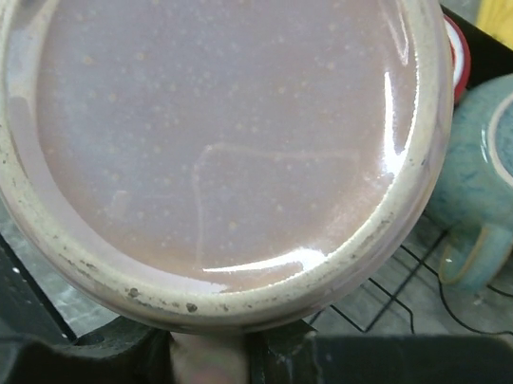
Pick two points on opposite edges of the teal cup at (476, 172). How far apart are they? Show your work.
Real size ≈ 12.8 cm
Edges: (476, 88), (476, 290)
Size in the image = 290 − 88 = 202 px
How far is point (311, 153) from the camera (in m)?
0.074
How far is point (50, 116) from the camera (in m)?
0.074
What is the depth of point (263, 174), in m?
0.074
